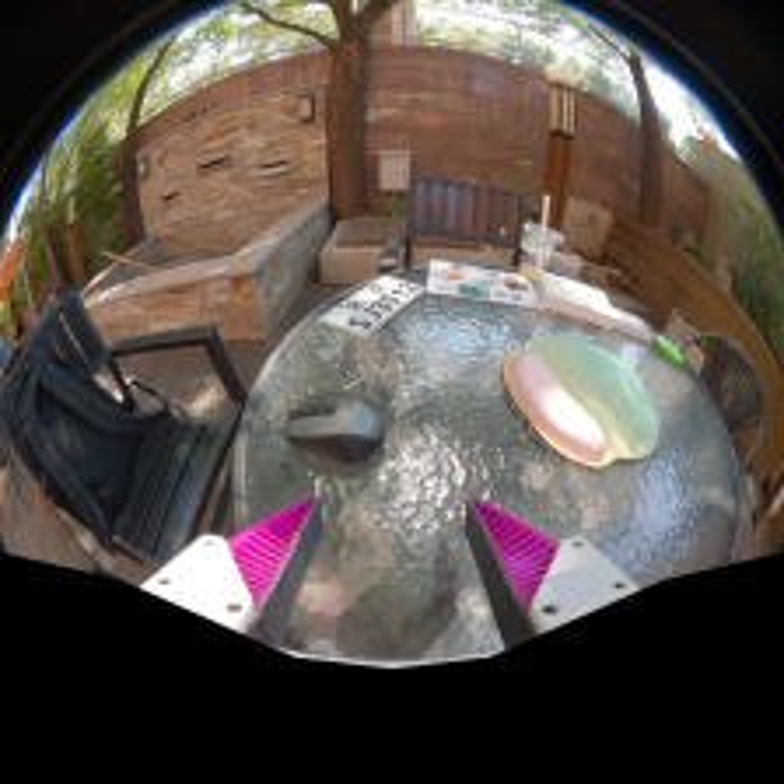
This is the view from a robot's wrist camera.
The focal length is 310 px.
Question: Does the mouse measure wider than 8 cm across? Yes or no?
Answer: no

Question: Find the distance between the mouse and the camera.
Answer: 25.8 cm

